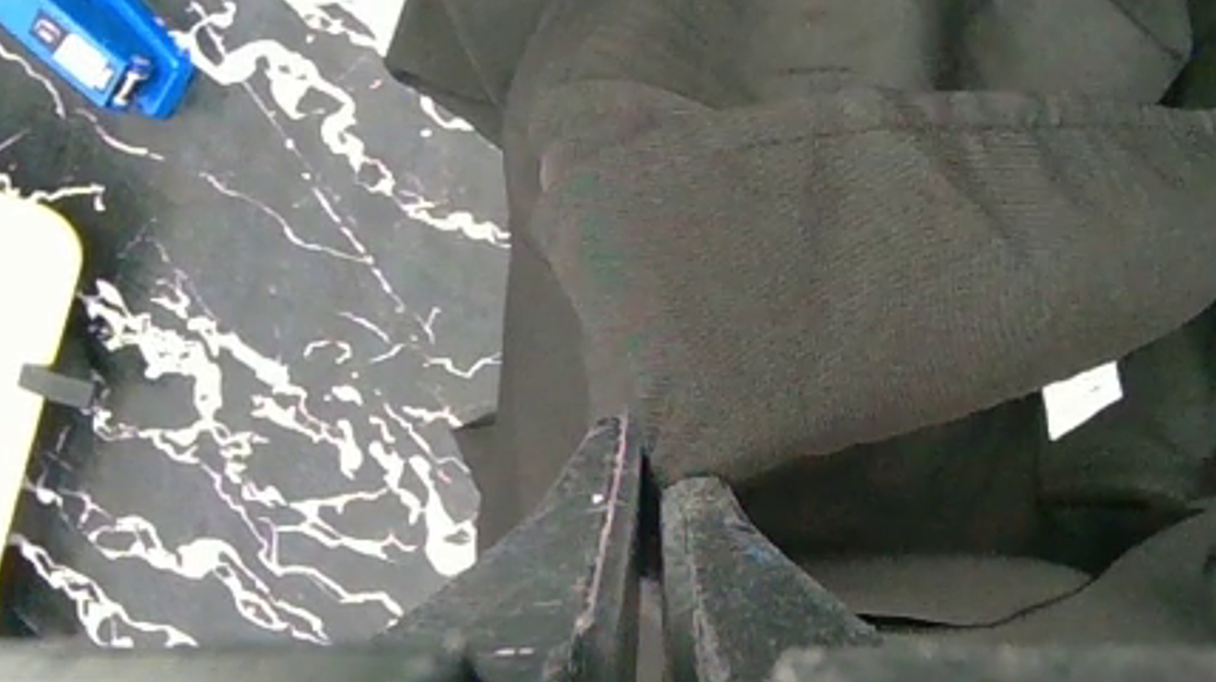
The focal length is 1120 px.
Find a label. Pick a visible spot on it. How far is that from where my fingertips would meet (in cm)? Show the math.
Where the fingertips would meet: pixel (650, 456), depth ≈ 14.9 cm
Label: pixel (1086, 399), depth ≈ 31.9 cm
Ahead = object depth - fingertip depth = 31.9 - 14.9 = 17.0 cm
Right of the fingertips ≈ 12.3 cm
Down from the fingertips ≈ 0.5 cm
Total distance = √(ahead² + right² + down²) = √(17.0² + 12.3² + 0.5²) = 21.0 cm
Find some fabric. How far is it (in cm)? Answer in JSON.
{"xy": [745, 52], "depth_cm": 20.7}
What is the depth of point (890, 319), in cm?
14.0
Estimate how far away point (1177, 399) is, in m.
0.310
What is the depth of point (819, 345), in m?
0.136
